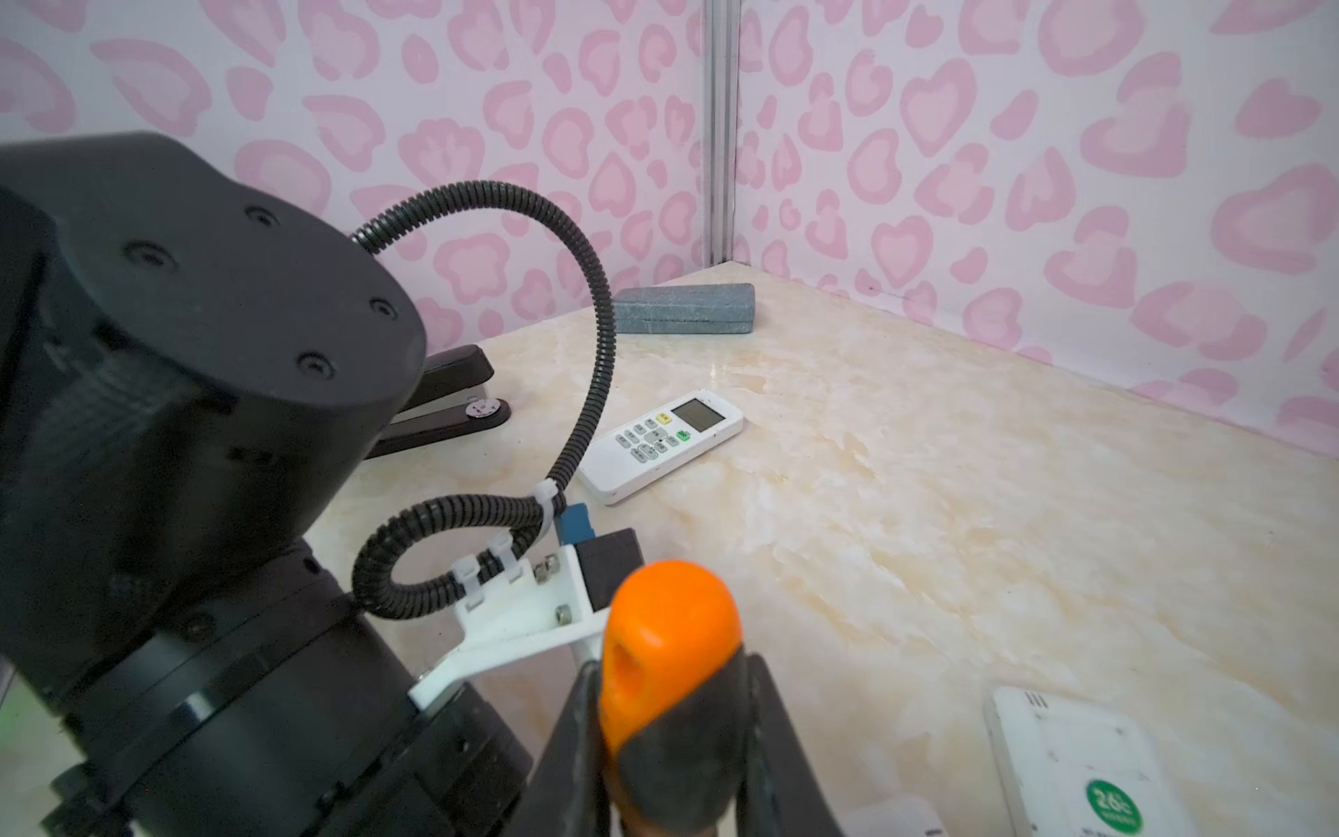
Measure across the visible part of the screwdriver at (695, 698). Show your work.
Physical span ≈ 2.4 cm
Opposite edges: (599, 698), (749, 698)
Span in the image = 749 − 599 = 150 px
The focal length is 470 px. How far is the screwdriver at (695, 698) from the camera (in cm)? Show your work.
Distance = focal length × physical span ÷ span in the image = 470 × 2.4 ÷ 150 = 7.5 cm
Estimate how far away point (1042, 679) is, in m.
0.214
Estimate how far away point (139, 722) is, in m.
0.101
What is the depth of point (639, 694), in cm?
7.0
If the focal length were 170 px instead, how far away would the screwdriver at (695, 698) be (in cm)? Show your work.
Distance = focal length × physical span ÷ span in the image = 170 × 2.4 ÷ 150 = 2.7 cm
